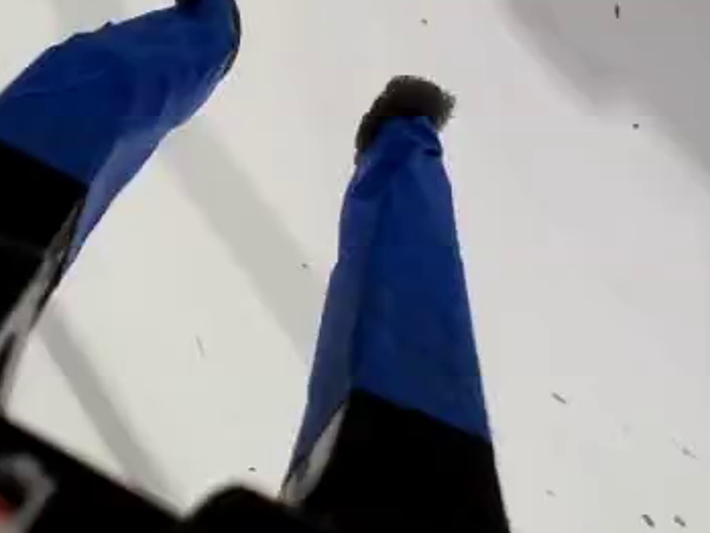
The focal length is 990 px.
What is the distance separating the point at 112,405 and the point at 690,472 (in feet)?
0.80

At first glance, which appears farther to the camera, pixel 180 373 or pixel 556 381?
pixel 180 373

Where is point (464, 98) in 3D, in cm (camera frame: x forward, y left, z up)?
(22.7, -2.5, 3.9)

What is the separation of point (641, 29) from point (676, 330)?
0.07m

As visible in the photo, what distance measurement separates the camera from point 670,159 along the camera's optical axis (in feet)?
0.67

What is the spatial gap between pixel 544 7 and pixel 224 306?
16.4 centimetres

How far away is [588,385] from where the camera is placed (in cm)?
24.4

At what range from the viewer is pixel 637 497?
0.25 metres

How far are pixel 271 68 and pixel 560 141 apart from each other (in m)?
0.09

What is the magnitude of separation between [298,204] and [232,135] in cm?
2.9

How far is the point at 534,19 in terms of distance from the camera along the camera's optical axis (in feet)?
0.68

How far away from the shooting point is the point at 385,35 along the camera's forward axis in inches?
9.17

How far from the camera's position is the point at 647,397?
0.23 m

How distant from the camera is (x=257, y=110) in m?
0.28

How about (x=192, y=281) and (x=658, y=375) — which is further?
(x=192, y=281)

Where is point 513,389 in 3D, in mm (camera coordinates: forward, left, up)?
(259, -41, -31)

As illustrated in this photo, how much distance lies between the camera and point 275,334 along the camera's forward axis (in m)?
0.32

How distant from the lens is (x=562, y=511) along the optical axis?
10.52 inches

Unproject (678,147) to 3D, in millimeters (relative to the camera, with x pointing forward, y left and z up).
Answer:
(202, -66, 24)

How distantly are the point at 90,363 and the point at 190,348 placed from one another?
71 mm

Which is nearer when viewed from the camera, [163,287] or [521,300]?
[521,300]
